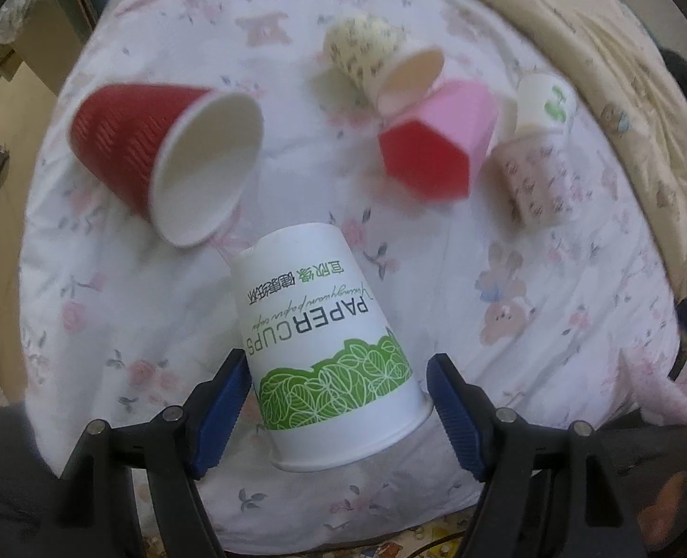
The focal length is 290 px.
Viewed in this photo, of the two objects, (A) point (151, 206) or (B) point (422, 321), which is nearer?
(A) point (151, 206)

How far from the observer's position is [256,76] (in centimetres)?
18.3

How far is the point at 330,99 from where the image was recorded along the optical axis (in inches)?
7.52

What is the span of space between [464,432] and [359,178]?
0.166 meters

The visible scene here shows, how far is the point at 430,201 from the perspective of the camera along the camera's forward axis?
19.7 cm

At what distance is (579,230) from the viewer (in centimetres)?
22.3

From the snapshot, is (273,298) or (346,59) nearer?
(273,298)

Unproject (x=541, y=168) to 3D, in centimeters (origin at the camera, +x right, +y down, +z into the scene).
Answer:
(14.2, -8.0, 16.2)

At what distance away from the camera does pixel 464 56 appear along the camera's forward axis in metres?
0.232

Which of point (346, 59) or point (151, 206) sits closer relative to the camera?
point (151, 206)

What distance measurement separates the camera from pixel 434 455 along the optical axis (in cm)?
16.1

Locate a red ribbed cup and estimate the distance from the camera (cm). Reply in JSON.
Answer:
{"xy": [154, 147], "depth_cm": 9.0}

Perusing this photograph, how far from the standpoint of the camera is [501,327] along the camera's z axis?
0.616 ft

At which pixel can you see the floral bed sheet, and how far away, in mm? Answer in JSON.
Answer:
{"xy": [125, 309], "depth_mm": 142}

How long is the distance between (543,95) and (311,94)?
0.691 ft

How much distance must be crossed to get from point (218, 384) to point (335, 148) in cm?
16.6

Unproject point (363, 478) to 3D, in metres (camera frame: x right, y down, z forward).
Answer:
(0.013, 0.126, 0.152)

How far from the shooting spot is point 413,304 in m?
0.186

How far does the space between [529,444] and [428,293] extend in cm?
13.7
